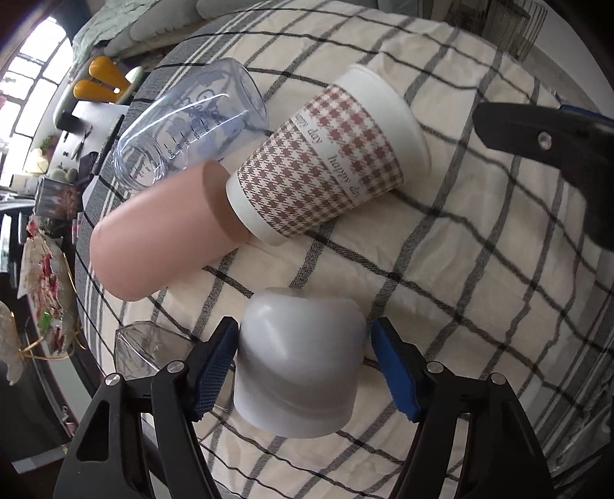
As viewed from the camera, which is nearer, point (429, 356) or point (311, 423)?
point (311, 423)

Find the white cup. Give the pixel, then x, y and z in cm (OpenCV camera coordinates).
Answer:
(299, 361), at (-0.2, 4.1, 9.2)

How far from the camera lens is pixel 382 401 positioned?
13.6 cm

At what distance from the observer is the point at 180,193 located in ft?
0.363

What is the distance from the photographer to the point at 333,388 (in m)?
0.094

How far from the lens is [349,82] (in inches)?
3.18

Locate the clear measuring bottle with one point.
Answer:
(192, 123)

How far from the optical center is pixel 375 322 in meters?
0.111

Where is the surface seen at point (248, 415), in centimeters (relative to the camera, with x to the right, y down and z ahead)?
(-2.8, 7.8, 9.8)

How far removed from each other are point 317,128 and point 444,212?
97mm

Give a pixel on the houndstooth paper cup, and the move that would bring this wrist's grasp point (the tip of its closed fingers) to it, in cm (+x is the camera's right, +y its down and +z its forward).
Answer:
(330, 161), offset (1.1, -7.7, -3.7)

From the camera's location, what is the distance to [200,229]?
11.7 centimetres

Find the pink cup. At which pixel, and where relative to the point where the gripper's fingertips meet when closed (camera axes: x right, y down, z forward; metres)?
(153, 238), offset (-0.087, -0.048, -0.014)

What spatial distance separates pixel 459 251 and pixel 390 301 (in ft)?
0.184

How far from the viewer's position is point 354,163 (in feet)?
0.303

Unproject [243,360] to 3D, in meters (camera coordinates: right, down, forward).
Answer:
(-0.029, 0.048, 0.104)

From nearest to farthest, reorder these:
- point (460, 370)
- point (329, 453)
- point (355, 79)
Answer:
point (355, 79) < point (460, 370) < point (329, 453)

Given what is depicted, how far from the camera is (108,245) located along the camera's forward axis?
0.374 ft

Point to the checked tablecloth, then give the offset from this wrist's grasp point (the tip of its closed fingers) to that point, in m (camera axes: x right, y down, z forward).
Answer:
(479, 307), offset (0.116, -0.004, -0.009)

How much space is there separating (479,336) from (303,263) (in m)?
0.131

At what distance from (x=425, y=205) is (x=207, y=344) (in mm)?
145

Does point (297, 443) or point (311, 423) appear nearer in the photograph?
point (311, 423)
